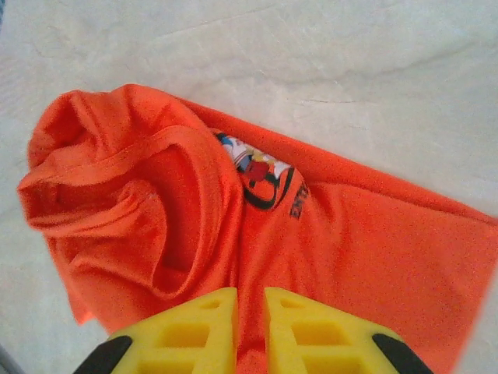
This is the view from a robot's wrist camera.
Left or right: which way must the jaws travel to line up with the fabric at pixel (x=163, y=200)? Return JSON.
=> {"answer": "left"}
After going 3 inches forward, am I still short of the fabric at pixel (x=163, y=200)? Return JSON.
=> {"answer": true}
